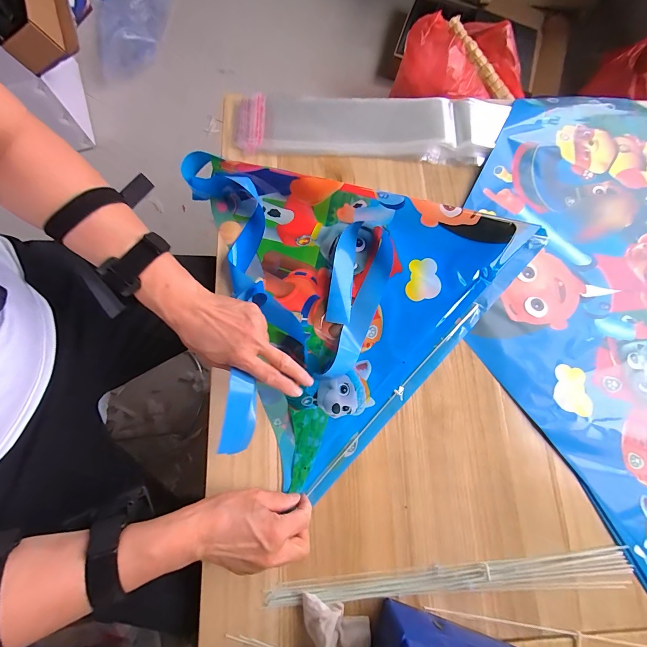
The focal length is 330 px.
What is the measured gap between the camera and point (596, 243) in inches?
19.59

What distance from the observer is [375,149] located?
0.533 metres

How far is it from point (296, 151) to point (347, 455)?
467 millimetres

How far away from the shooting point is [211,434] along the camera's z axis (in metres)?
0.407

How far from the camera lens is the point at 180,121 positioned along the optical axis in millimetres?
1107

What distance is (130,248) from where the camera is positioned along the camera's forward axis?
1.015 feet

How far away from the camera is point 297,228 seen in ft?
1.626

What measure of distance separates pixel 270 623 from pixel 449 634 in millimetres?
190

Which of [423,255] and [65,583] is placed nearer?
[65,583]

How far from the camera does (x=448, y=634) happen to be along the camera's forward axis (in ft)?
1.115

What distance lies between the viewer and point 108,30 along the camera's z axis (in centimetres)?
116.7

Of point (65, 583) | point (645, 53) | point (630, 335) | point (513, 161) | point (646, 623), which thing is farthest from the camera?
point (645, 53)

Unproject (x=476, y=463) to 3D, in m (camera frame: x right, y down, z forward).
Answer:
(0.196, 0.180, 0.423)

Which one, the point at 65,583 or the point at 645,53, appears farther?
the point at 645,53

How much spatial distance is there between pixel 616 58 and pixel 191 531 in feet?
4.834

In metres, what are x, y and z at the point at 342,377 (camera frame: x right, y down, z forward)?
(0.026, 0.072, 0.437)

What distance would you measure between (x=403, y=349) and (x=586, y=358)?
0.836 ft

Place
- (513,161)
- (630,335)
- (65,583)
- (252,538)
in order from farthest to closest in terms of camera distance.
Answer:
1. (513,161)
2. (630,335)
3. (252,538)
4. (65,583)

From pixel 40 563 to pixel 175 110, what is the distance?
128.6 centimetres

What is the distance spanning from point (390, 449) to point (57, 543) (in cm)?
33.9

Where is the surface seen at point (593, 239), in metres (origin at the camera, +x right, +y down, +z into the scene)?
(0.410, -0.127, 0.499)

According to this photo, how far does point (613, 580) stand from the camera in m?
0.390

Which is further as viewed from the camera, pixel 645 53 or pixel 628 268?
pixel 645 53
